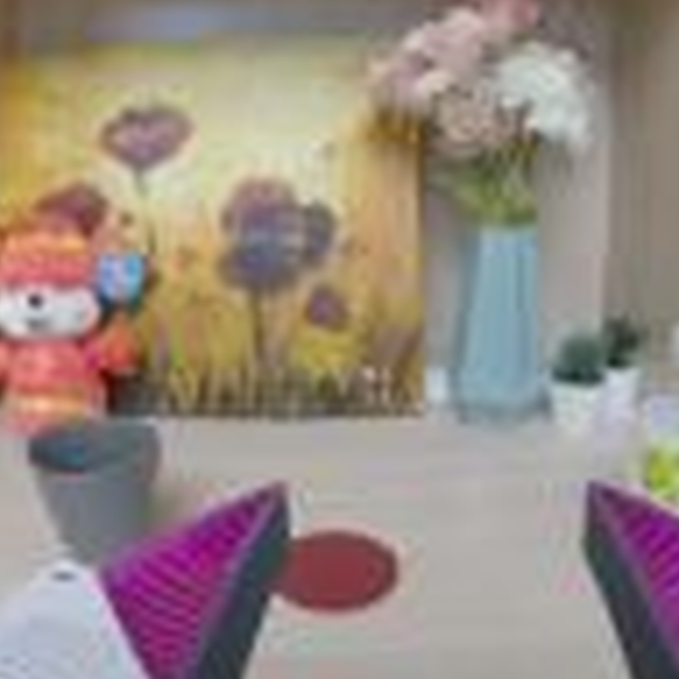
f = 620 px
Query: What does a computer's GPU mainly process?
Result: Graphics and parallel calculations
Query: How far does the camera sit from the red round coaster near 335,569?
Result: 41.4 centimetres
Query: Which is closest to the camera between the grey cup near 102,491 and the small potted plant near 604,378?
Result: the grey cup
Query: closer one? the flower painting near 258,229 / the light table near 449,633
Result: the light table
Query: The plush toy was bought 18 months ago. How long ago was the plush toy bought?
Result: 18 months ago
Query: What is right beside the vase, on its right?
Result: Two small potted plants
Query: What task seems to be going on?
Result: Probably moving a cup to or from a coaster
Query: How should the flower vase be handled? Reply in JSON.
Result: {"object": "flower vase", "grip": "around the body, firm but gentle", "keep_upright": true, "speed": "slow", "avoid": "crushing the petals"}
